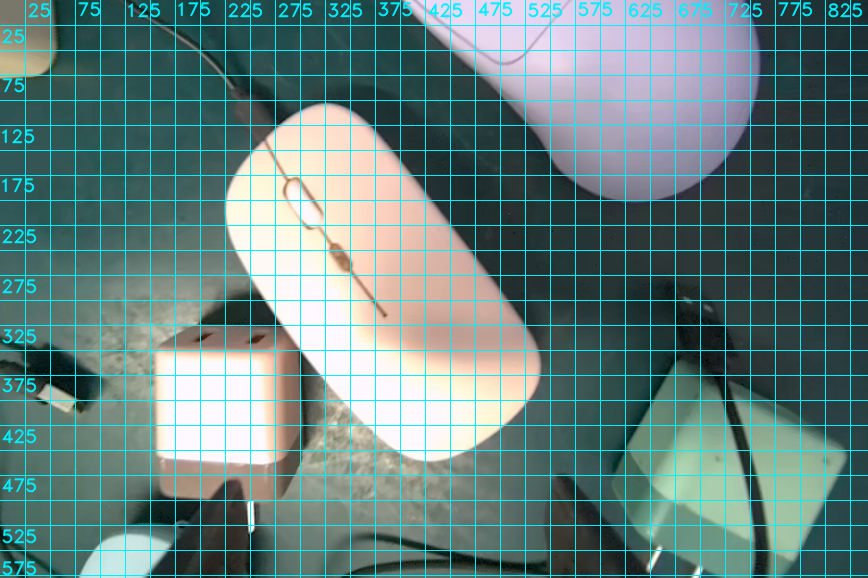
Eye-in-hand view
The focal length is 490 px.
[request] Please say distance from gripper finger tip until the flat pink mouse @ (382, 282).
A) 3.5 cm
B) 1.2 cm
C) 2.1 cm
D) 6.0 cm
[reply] D
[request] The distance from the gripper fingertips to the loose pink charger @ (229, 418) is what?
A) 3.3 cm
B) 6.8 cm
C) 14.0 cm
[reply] B
